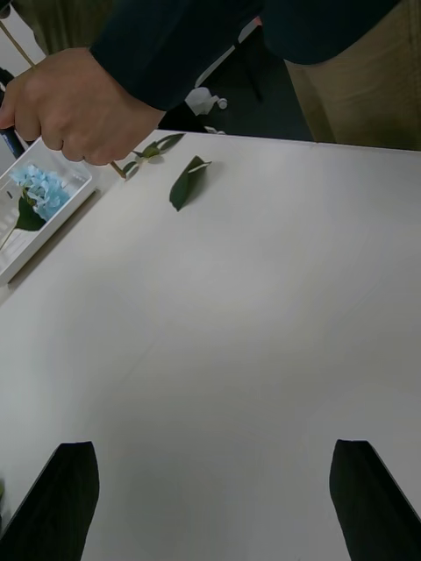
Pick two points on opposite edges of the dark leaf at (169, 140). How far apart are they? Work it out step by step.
Real span ≈ 6.1 cm
Edges: (158, 148), (182, 133)
Span in pixels = √((182 − 158)² + (148 − 133)²) = 28 px
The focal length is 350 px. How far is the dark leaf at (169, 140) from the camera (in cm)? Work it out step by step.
Depth = focal length × real span ÷ span in pixels = 350 × 6.1 ÷ 28 = 76.2 cm
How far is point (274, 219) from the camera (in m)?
0.463
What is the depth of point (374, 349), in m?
0.309
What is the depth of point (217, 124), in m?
2.320
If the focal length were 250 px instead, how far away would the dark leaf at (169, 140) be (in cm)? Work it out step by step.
Depth = focal length × real span ÷ span in pixels = 250 × 6.1 ÷ 28 = 54.5 cm
